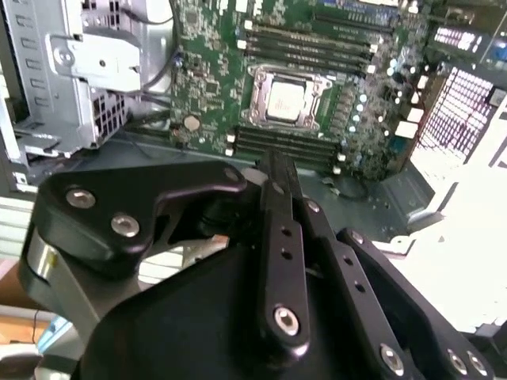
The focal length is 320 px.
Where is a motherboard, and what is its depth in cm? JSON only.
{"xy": [310, 79], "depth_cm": 37.6}
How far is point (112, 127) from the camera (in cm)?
38.9
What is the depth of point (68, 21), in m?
0.285
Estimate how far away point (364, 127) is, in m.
0.408
